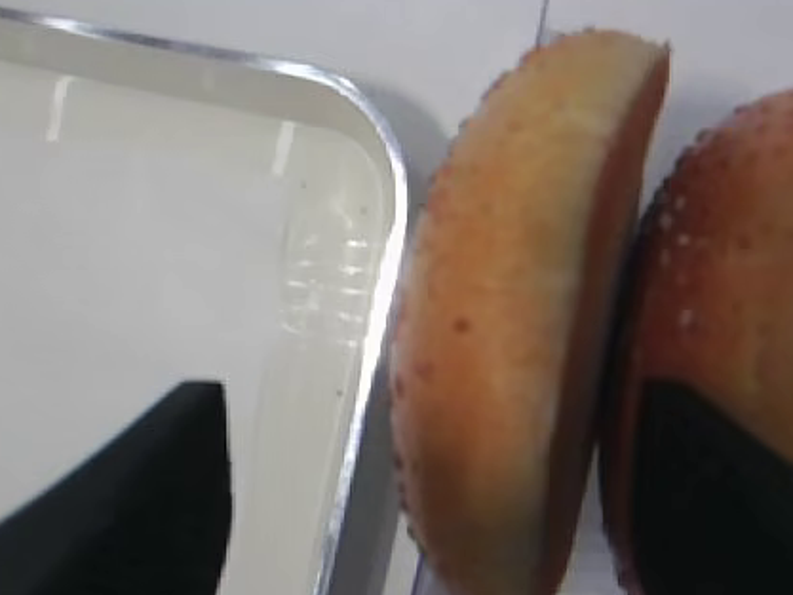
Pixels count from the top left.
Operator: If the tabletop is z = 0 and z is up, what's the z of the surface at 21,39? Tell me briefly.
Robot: Relative to the tabletop, the height of the surface at 21,39 is 15 millimetres.
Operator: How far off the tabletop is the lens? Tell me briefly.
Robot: The lens's height over the tabletop is 216 millimetres.
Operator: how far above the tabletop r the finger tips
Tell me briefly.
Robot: The tool tip's height over the tabletop is 96 millimetres.
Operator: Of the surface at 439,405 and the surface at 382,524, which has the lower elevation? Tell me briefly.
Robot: Of the surface at 439,405 and the surface at 382,524, the surface at 382,524 is lower.
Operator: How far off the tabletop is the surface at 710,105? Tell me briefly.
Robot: Relative to the tabletop, the height of the surface at 710,105 is 0 millimetres.
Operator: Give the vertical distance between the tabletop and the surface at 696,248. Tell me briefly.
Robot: Relative to the tabletop, the height of the surface at 696,248 is 81 millimetres.
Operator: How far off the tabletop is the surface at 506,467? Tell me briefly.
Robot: Measured up from the tabletop, the surface at 506,467 is at 103 millimetres.
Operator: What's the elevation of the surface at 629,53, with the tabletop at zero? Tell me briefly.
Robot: Relative to the tabletop, the height of the surface at 629,53 is 82 millimetres.
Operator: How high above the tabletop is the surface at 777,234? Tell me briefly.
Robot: Relative to the tabletop, the height of the surface at 777,234 is 88 millimetres.
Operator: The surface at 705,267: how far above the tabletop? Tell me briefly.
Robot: Relative to the tabletop, the height of the surface at 705,267 is 84 millimetres.
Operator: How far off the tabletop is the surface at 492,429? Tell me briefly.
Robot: Relative to the tabletop, the height of the surface at 492,429 is 104 millimetres.
